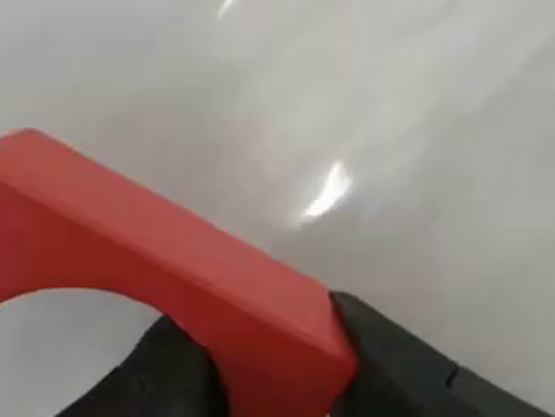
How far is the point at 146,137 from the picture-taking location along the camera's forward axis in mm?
127

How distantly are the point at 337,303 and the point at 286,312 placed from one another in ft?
0.061

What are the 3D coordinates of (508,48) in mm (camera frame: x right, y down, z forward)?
(51, -36, 138)

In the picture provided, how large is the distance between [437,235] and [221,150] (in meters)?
0.053

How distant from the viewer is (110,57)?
125mm

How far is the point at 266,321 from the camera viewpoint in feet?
0.264

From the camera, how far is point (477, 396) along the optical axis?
7.0 cm

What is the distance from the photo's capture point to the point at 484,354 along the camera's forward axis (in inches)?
5.57

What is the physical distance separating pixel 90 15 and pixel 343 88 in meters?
0.057

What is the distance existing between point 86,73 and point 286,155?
0.155ft

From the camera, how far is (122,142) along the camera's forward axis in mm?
126

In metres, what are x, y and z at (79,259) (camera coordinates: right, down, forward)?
(-0.026, 0.007, 0.075)

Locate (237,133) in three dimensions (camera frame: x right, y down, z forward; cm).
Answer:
(-0.9, -1.6, 13.0)

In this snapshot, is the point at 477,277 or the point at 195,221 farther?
the point at 477,277

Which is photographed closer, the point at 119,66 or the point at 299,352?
the point at 299,352

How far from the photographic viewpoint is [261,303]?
0.271 feet

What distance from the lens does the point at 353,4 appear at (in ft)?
0.434

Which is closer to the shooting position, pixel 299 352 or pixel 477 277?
pixel 299 352

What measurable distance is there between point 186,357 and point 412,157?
0.259 ft

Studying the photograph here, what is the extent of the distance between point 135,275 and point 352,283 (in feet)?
0.226

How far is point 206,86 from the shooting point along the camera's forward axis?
12.8cm
